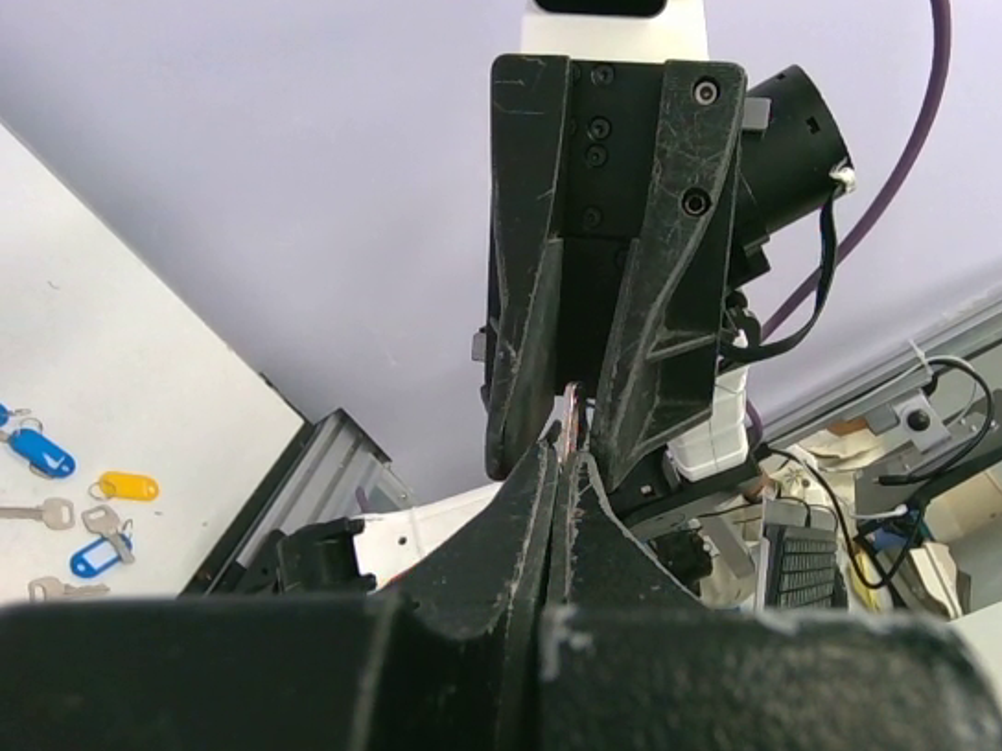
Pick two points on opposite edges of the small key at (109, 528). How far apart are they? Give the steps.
Actual size ≈ 4.2 cm
Edge pixels: (91, 510), (130, 549)
Size in the image = √((130 − 91)² + (549 − 510)²) = 55 px
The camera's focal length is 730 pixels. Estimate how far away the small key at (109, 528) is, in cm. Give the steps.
Distance from the camera = focal length × actual size ÷ size in the image = 730 × 4.2 ÷ 55 = 55.7 cm
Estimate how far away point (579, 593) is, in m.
0.078
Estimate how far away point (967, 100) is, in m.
0.664
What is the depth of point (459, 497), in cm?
59.0
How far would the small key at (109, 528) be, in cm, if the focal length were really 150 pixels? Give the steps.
Distance from the camera = focal length × actual size ÷ size in the image = 150 × 4.2 ÷ 55 = 11.5 cm
